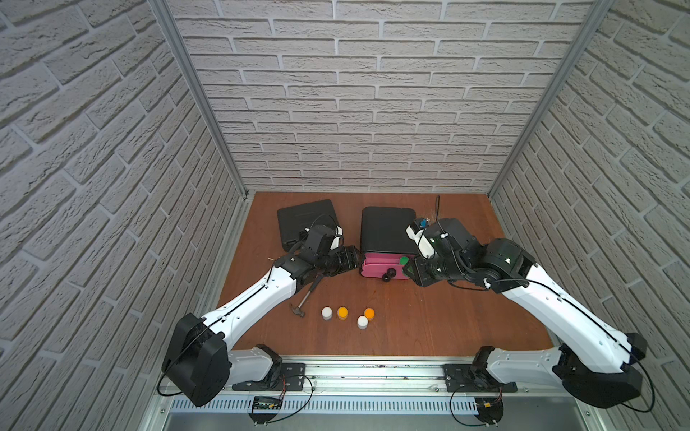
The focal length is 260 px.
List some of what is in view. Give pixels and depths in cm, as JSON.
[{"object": "orange paint can", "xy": [369, 313], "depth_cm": 85.3}, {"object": "hammer with black handle", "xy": [298, 310], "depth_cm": 87.2}, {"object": "yellow paint can", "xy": [342, 313], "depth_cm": 84.9}, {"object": "right small connector board", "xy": [490, 409], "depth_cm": 71.1}]
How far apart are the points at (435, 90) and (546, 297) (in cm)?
75.1
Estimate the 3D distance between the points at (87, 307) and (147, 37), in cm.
67.5
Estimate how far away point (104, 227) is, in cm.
56.3
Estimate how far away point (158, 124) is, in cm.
71.9
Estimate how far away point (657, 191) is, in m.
0.574
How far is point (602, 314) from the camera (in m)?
0.703
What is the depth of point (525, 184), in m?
1.029
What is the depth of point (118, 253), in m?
0.602
